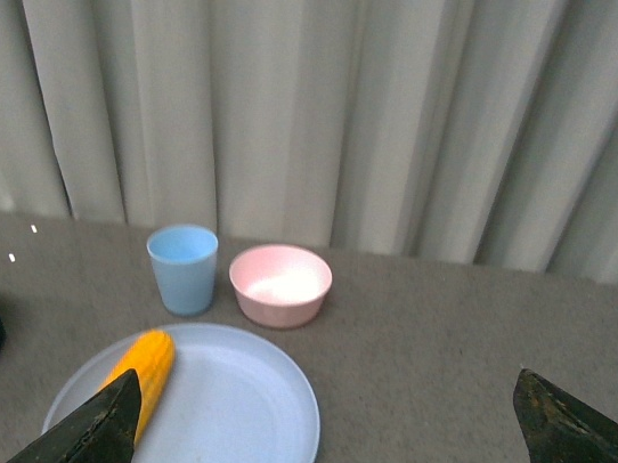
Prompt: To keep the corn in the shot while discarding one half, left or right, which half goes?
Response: right

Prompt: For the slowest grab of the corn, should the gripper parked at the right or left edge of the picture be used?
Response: right

